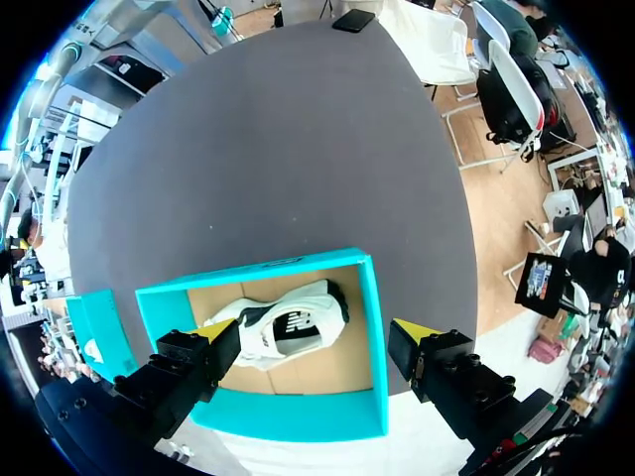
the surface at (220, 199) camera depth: 37.4 cm
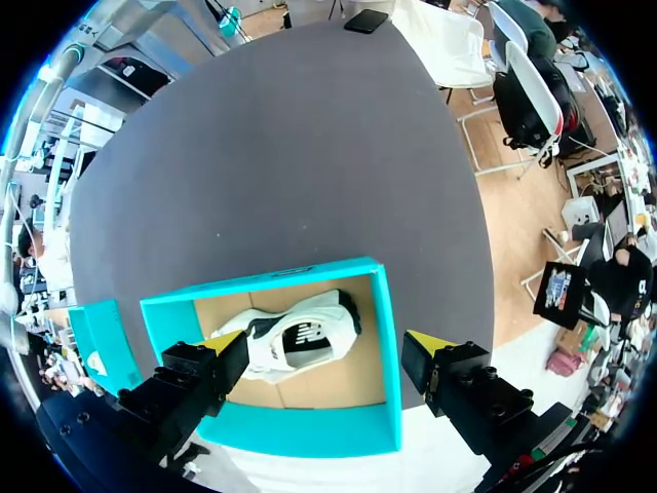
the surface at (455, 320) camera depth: 33.2 cm
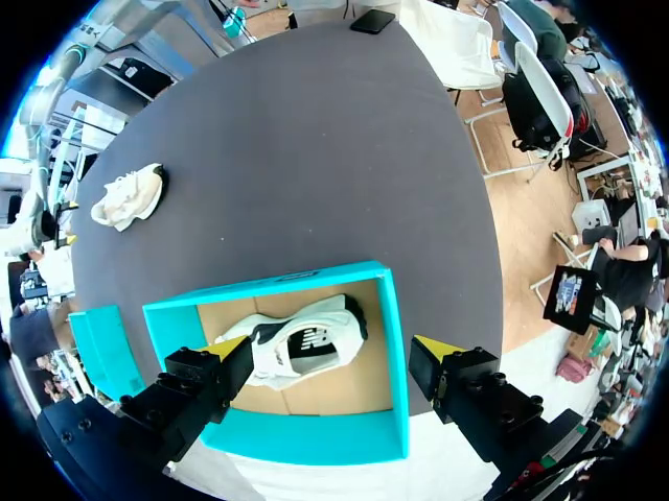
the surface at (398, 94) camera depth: 33.1 cm
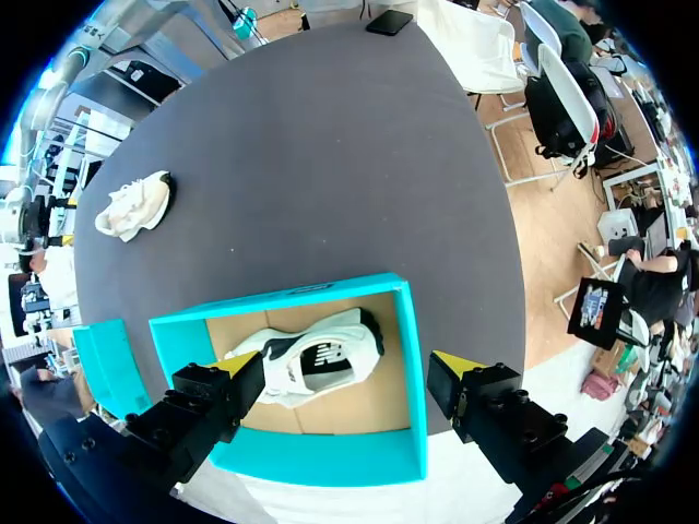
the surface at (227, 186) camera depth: 37.6 cm
